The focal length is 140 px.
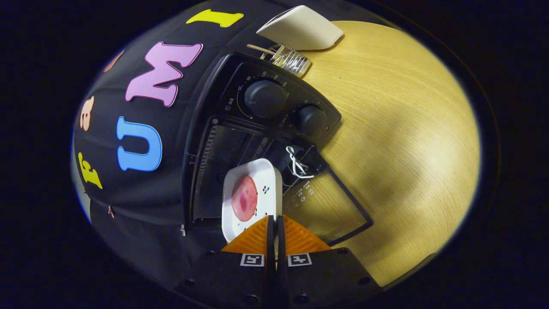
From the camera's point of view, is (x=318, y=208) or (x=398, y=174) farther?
(x=318, y=208)

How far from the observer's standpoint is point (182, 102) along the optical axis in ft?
1.570

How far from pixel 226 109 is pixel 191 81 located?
581 millimetres

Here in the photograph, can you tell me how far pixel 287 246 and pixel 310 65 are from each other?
40.8 cm

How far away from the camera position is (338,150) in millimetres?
208

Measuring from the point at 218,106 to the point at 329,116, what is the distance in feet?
0.457

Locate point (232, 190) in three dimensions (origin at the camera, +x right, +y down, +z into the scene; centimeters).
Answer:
(-8.1, 6.1, 23.5)

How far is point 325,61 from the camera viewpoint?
0.779 feet

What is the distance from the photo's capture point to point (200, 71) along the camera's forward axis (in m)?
0.424

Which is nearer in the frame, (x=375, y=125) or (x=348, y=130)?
(x=375, y=125)

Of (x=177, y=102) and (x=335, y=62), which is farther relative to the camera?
(x=177, y=102)

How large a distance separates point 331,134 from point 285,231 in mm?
183

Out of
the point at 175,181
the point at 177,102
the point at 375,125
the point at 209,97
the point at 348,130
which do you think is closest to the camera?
the point at 209,97

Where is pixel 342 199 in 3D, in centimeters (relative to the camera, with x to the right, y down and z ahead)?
(9.5, 6.7, 18.5)

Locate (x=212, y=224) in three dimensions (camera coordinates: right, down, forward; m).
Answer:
(-0.137, 0.155, 0.243)

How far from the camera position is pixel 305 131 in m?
0.155

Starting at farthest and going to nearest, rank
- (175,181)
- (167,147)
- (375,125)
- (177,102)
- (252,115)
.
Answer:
(175,181)
(167,147)
(177,102)
(375,125)
(252,115)

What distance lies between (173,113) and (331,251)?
0.740 m

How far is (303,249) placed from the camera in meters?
0.079

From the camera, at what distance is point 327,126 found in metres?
0.186

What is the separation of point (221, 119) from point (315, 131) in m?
0.103

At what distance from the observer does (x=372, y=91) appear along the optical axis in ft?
0.523

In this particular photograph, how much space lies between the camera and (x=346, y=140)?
19.8cm
